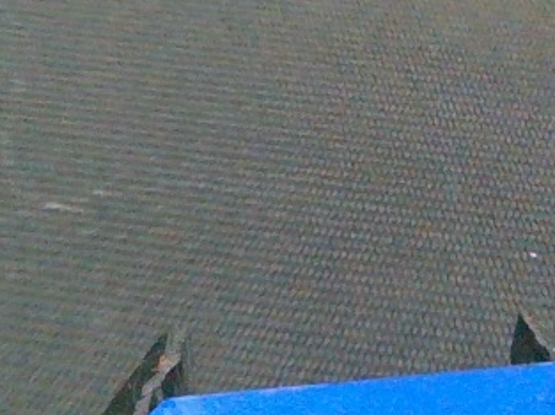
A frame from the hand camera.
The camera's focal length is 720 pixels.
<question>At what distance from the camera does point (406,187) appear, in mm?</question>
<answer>170 mm</answer>
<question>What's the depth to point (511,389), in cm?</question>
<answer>6.8 cm</answer>
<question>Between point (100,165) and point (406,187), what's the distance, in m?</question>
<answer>0.073 m</answer>
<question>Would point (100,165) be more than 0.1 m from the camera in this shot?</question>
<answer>Yep</answer>
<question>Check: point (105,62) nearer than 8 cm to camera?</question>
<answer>Nope</answer>
